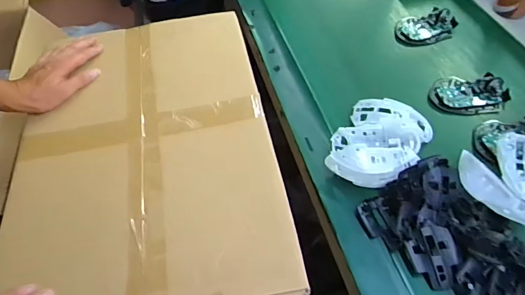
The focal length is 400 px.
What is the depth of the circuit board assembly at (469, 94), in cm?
64.5
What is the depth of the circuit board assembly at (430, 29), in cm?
75.9
